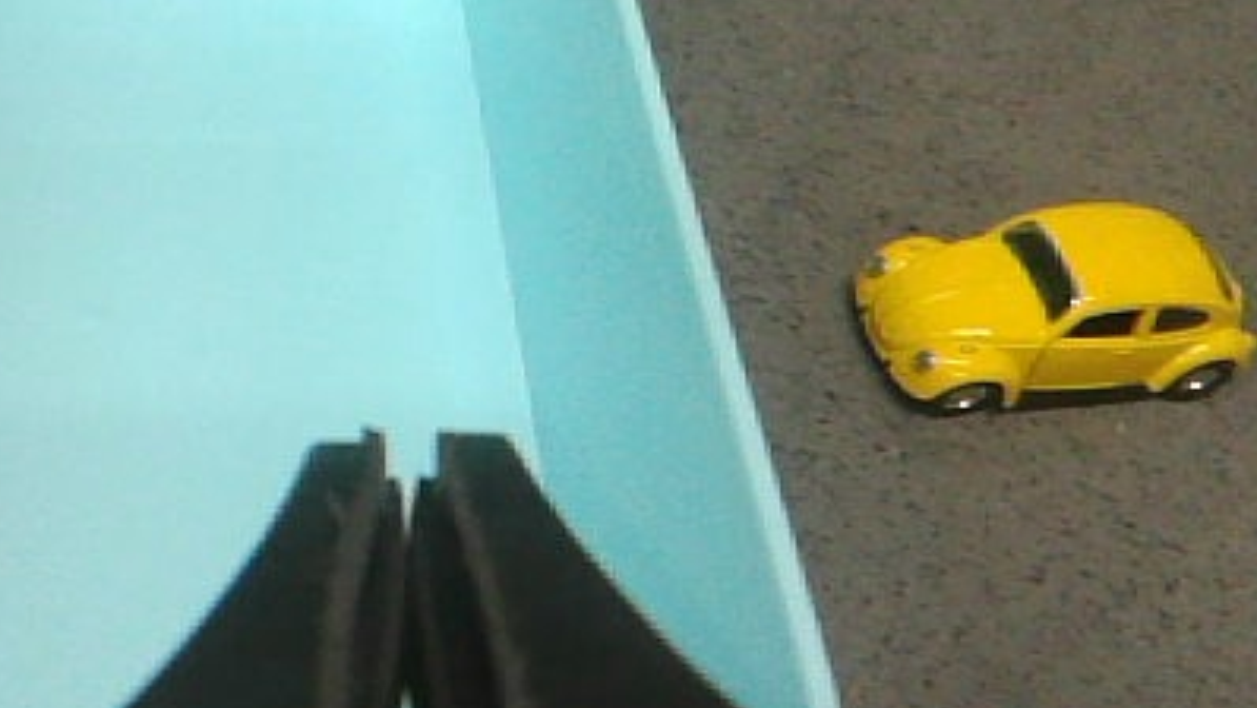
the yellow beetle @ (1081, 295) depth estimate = 384 mm
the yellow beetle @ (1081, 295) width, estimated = 47 mm
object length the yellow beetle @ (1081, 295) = 97 mm
